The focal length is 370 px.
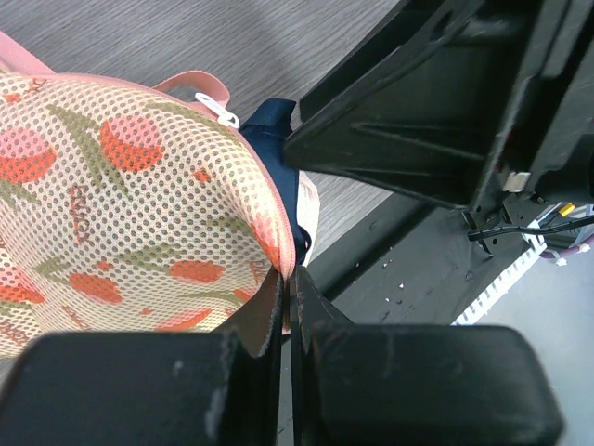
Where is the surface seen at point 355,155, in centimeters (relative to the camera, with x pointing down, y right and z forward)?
(-2.8, 2.3, 14.9)

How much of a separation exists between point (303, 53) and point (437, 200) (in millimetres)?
184

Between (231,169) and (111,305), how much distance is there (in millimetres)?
80

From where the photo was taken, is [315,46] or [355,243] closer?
[315,46]

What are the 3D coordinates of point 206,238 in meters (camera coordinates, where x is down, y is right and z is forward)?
(0.005, -0.035, 0.140)

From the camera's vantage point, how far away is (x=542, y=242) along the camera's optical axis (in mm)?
386

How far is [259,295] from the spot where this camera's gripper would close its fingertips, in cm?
4.3

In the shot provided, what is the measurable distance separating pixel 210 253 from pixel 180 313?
3.7 cm

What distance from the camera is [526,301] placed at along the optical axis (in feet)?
1.285

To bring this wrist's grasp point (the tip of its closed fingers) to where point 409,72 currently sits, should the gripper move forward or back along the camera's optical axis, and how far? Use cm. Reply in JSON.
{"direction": "back", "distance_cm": 3.2}

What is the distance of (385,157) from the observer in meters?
0.146

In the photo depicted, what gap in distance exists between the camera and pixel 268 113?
15.9 centimetres

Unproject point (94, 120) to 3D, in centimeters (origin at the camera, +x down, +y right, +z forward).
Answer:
(-4.1, -7.9, 14.0)

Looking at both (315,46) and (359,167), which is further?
(315,46)

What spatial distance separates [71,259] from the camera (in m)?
0.144

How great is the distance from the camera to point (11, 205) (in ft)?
0.468

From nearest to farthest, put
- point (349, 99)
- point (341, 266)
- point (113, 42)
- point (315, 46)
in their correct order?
1. point (349, 99)
2. point (113, 42)
3. point (315, 46)
4. point (341, 266)

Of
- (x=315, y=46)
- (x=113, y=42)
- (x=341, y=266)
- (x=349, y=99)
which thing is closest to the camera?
(x=349, y=99)

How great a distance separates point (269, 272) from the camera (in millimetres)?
131

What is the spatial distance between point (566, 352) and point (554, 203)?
0.191 m

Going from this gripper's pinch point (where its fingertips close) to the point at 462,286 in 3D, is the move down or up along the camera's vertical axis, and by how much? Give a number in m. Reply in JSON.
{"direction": "down", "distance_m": 0.042}

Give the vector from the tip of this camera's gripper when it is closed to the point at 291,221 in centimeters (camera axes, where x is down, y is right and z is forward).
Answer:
(-2.0, 0.1, 1.9)

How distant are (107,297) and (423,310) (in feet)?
0.915

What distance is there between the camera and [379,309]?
1.067ft

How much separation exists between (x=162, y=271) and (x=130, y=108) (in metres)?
0.065

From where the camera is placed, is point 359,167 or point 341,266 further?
point 341,266

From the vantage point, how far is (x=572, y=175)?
30.5cm
